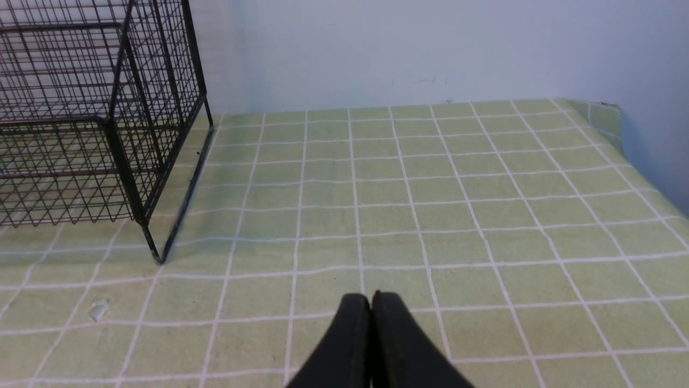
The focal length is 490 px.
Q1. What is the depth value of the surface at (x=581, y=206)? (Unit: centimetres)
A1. Around 50.9cm.

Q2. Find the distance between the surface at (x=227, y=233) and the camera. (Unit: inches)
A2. Somewhere near 19.0in.

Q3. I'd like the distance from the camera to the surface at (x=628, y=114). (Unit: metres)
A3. Roughly 0.750m.

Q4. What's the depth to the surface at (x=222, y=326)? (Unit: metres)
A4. Around 0.385m.

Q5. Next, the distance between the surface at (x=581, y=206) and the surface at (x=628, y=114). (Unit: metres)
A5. Just about 0.332m.

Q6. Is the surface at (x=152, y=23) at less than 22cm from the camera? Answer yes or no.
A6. No

